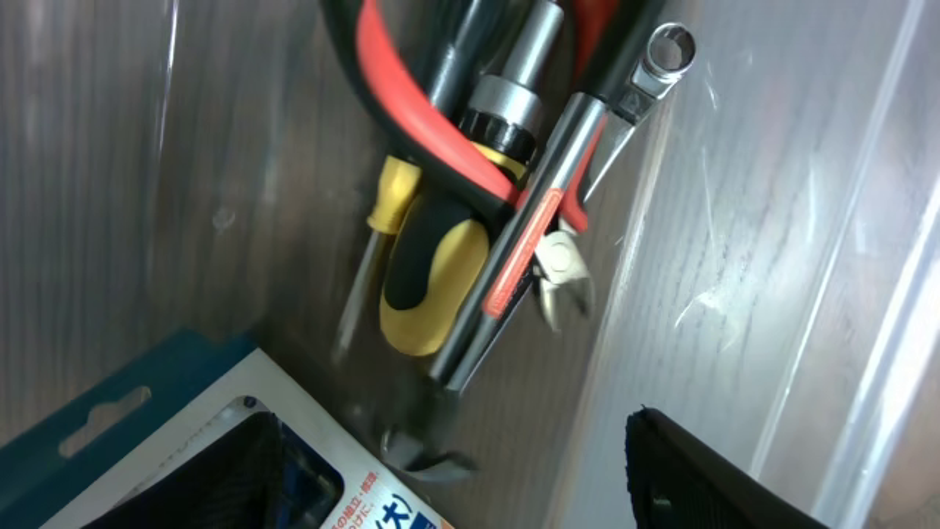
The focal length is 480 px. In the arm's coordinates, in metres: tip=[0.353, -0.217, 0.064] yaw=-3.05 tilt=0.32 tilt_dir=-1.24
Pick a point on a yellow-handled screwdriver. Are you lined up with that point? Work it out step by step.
Yellow-handled screwdriver: pixel (426, 287)
Spot straight below the gripper: (488, 330)
Error right in the picture ≈ -0.016 m
Error up in the picture ≈ 0.022 m
Picture right, in the arm's axes = (cos(yaw), sin(yaw)) = (cos(-3.05), sin(-3.05)) = (-0.996, -0.091)
Picture up, in the arm's axes = (-sin(yaw), cos(yaw)) = (0.091, -0.996)
Move = error right · picture right + error up · picture up = -0.016 · (-0.996, -0.091) + 0.022 · (0.091, -0.996) = (0.018, -0.020) m
Target = tip + move = (0.353, -0.217) + (0.018, -0.020) = (0.371, -0.237) m
Length of the move = √(0.018² + (-0.020)²) = 0.027 m
Lined up (within 0.02 m)? 0.027 ≥ 0.02, so no
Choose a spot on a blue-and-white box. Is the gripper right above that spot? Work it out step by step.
Blue-and-white box: pixel (162, 432)
Spot straight below the gripper: (488, 330)
Error right in the picture ≈ -0.089 m
Error up in the picture ≈ -0.019 m
Picture right, in the arm's axes = (cos(yaw), sin(yaw)) = (cos(-3.05), sin(-3.05)) = (-0.996, -0.091)
Picture up, in the arm's axes = (-sin(yaw), cos(yaw)) = (0.091, -0.996)
Move = error right · picture right + error up · picture up = -0.089 · (-0.996, -0.091) + (-0.019) · (0.091, -0.996) = (0.087, 0.027) m
Target = tip + move = (0.353, -0.217) + (0.087, 0.027) = (0.440, -0.190) m
Length of the move = √(0.087² + 0.027²) = 0.091 m
Lined up (within 0.02 m)? 0.091 ≥ 0.02, so no
